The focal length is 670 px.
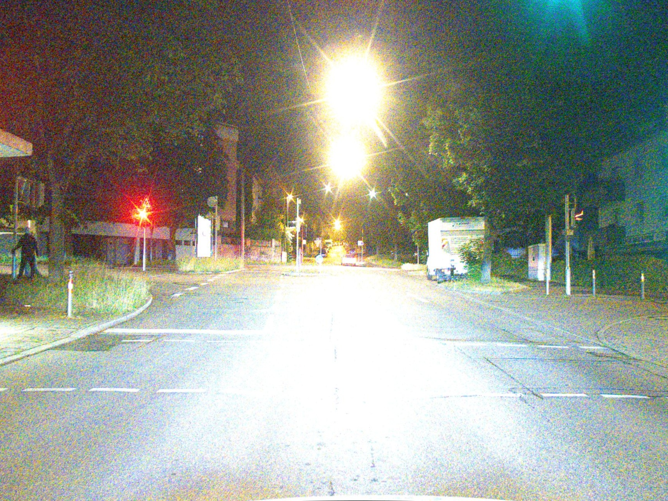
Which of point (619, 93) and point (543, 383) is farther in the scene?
point (619, 93)

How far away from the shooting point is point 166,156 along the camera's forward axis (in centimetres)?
4989

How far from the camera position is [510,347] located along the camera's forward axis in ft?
35.7

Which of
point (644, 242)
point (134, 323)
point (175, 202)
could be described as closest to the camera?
point (134, 323)

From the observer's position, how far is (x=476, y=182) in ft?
87.1

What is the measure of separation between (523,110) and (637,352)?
1585 centimetres

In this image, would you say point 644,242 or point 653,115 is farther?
point 653,115

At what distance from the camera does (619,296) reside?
2231 centimetres

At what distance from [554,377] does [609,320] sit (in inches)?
293

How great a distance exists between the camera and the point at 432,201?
146 feet

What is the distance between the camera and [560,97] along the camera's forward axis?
2411 centimetres

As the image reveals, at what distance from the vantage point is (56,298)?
15818mm

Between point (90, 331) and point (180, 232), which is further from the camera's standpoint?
point (180, 232)

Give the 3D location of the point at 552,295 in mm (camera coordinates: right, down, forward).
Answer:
(7454, 1458, 22746)

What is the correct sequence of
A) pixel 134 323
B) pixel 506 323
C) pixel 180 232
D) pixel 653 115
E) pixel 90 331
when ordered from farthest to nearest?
pixel 180 232 → pixel 653 115 → pixel 506 323 → pixel 134 323 → pixel 90 331

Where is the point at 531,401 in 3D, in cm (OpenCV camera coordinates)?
(207, 150, 699)

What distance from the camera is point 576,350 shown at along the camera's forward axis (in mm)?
10938

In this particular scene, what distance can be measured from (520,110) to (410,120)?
1793 cm

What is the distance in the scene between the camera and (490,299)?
2180cm

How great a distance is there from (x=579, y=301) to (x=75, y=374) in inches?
636

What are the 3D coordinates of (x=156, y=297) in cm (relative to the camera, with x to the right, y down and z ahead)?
(-543, 136, 2083)

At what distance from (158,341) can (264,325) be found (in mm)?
2928

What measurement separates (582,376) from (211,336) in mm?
6607
